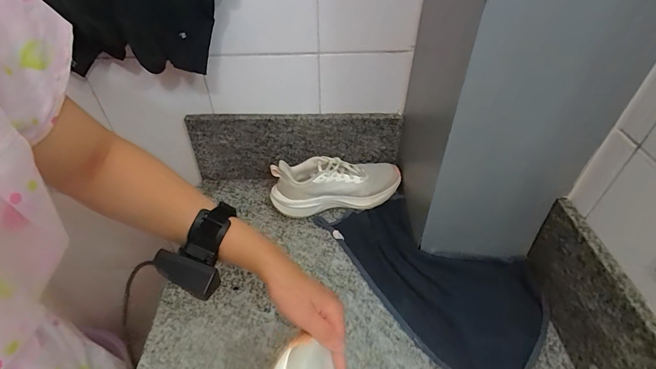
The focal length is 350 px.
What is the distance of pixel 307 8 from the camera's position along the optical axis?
568mm

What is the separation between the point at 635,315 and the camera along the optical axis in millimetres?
389

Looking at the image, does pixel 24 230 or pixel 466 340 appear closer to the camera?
pixel 24 230

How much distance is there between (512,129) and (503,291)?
0.319 m

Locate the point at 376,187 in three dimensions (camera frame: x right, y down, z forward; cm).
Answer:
(9.1, 0.5, 65.8)

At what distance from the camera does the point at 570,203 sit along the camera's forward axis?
0.500 m

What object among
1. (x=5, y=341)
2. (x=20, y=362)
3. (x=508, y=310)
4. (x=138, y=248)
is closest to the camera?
(x=5, y=341)

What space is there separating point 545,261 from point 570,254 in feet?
0.182

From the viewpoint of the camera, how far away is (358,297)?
0.550m

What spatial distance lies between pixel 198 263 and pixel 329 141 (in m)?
0.382

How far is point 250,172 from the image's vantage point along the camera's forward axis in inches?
28.57

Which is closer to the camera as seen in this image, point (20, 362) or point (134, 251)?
point (20, 362)

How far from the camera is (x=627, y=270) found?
402 mm

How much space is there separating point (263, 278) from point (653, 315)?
0.416m

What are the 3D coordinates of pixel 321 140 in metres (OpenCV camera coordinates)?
(-0.012, -0.086, 0.683)

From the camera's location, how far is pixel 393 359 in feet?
1.589

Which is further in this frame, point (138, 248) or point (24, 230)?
point (138, 248)

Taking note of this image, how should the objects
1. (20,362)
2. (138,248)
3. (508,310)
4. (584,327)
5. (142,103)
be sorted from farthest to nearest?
1. (138,248)
2. (142,103)
3. (508,310)
4. (584,327)
5. (20,362)

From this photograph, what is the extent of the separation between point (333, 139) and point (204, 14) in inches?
12.05

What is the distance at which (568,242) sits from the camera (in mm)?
488

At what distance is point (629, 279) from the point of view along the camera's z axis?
15.54 inches

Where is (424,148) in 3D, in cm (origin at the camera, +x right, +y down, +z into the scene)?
(19.8, -7.3, 71.8)

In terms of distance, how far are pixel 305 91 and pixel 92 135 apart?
1.170 feet
